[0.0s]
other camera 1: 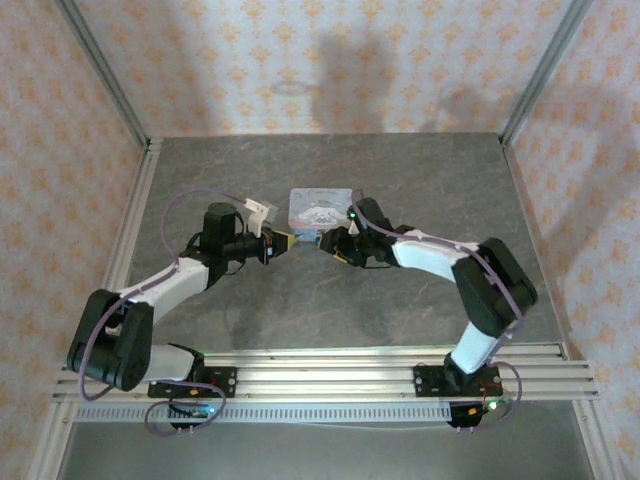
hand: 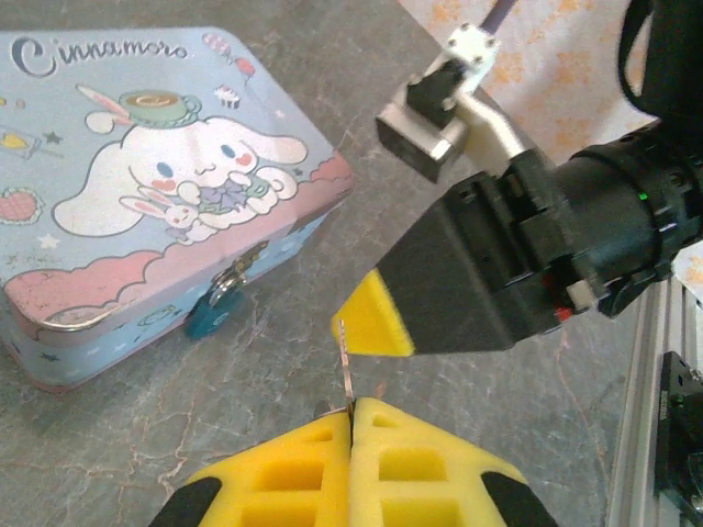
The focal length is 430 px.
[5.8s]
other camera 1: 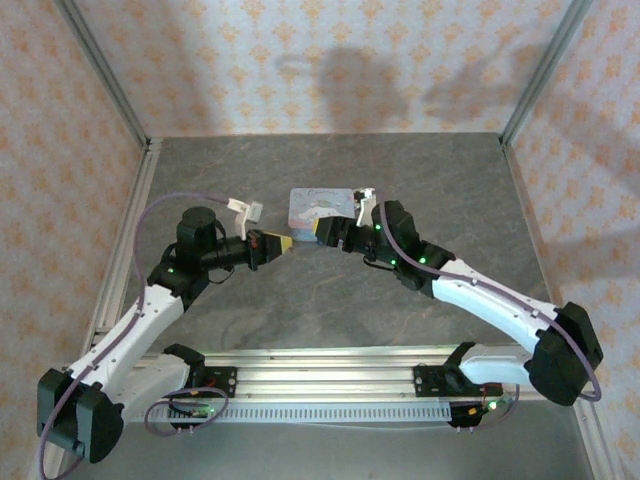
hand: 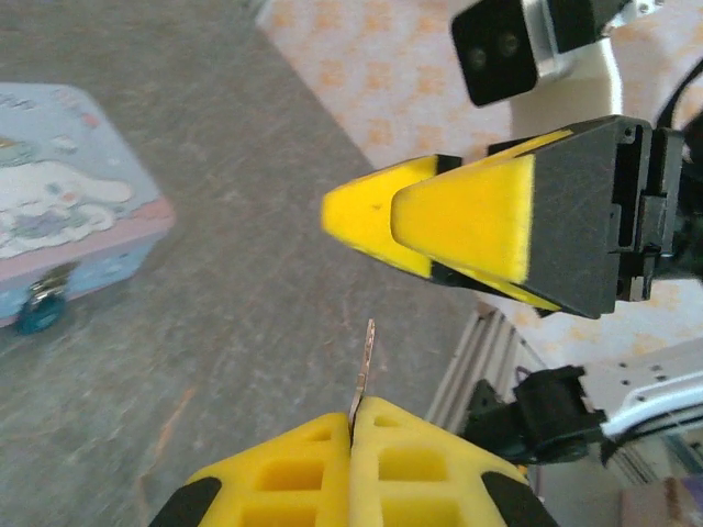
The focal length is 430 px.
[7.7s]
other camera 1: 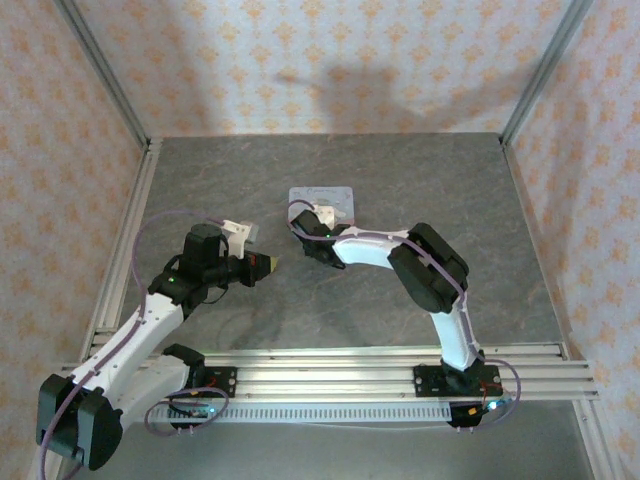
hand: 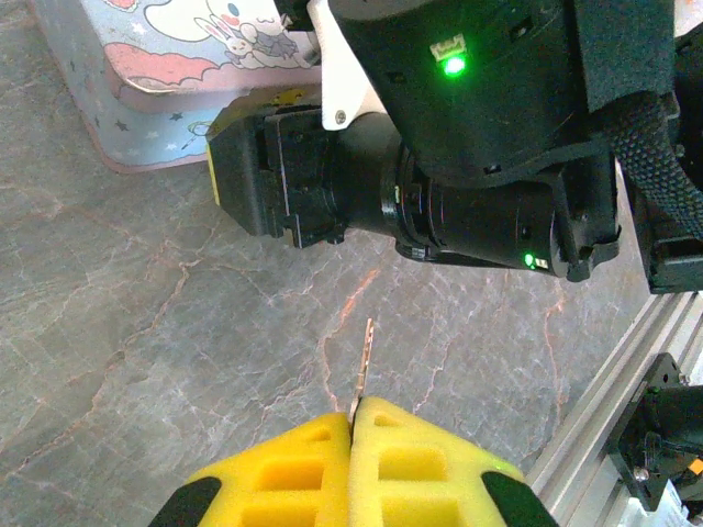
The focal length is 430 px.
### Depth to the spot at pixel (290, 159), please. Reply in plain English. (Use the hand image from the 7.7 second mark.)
Approximately 18.3 centimetres.

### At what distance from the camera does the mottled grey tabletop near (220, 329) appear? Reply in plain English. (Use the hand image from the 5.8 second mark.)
The depth is 37.2 centimetres.

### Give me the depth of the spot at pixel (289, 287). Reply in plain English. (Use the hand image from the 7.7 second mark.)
The camera is 27.0 centimetres from the spot at pixel (289, 287).

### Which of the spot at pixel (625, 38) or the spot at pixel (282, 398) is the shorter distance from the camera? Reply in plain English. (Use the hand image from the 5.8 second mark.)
I'd say the spot at pixel (282, 398).

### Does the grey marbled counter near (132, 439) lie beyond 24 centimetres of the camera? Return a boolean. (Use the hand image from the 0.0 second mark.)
false

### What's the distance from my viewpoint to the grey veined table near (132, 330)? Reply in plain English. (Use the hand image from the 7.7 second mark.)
21.3 centimetres from the camera.

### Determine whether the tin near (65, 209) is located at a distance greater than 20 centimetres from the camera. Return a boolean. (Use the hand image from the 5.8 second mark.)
true

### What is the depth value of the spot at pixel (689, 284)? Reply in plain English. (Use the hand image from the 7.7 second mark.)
The depth is 14.1 centimetres.

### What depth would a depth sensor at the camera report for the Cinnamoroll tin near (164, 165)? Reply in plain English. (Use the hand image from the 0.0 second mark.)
About 18.1 centimetres.

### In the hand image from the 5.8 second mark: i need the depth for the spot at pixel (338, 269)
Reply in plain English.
I'd estimate 53.2 centimetres.

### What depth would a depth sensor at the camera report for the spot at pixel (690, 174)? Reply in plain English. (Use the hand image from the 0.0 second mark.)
16.4 centimetres from the camera.

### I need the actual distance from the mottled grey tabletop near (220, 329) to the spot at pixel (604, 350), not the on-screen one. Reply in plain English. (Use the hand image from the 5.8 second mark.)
That's roughly 66.6 centimetres.

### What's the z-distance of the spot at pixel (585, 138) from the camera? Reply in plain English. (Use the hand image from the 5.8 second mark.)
Looks like 11.8 centimetres.

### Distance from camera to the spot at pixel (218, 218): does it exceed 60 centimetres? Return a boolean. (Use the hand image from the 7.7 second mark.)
false

